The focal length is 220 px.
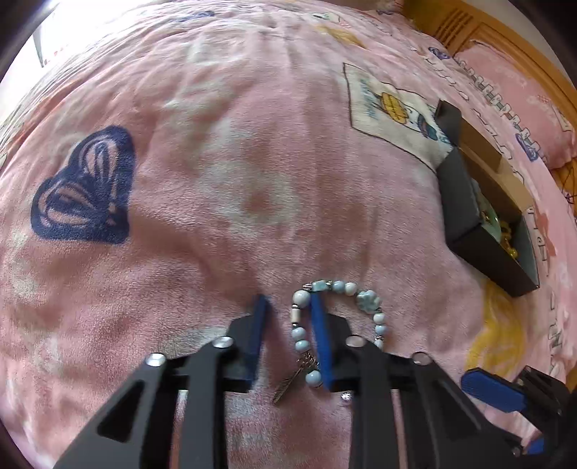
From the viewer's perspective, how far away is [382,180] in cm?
14.1

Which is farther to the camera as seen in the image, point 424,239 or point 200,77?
point 200,77

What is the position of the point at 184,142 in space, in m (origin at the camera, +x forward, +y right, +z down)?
(0.131, -0.072, -0.074)

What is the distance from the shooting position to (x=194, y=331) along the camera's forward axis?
100 mm

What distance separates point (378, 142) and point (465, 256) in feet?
0.39

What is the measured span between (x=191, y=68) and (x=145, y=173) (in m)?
0.15

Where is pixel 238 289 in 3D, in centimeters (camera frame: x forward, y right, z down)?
(11.2, -2.5, 2.2)

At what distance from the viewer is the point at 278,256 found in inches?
4.81

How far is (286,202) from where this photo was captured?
0.427ft

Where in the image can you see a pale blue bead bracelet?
(339, 310)

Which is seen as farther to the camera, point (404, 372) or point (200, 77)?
point (200, 77)

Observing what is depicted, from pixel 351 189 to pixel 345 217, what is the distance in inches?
0.81

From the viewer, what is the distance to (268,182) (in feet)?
0.43

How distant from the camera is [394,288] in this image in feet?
0.41

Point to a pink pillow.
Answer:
(522, 104)

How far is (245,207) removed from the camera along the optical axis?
12.7 cm

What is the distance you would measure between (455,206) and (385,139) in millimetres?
82

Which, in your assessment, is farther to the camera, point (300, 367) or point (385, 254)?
point (385, 254)

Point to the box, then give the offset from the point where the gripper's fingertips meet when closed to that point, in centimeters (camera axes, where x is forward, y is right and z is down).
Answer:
(468, 216), offset (-1.0, 13.3, -5.8)

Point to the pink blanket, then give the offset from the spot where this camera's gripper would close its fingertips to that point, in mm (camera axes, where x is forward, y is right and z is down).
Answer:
(216,180), offset (-2, -43, -77)

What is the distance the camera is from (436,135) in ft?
0.65
